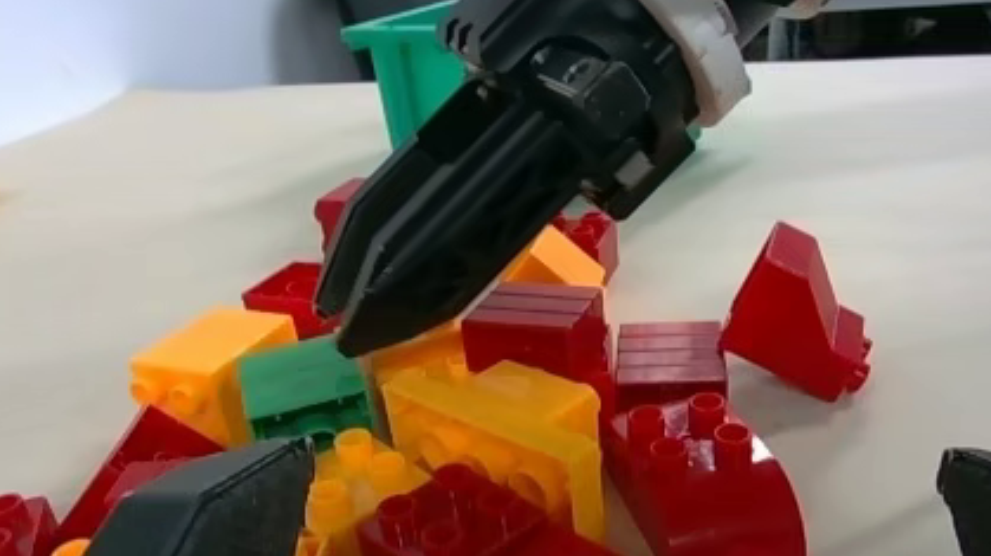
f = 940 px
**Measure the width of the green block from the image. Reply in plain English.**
Close to 34 millimeters.

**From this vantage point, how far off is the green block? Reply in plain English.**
It's roughly 256 millimeters from the lens.

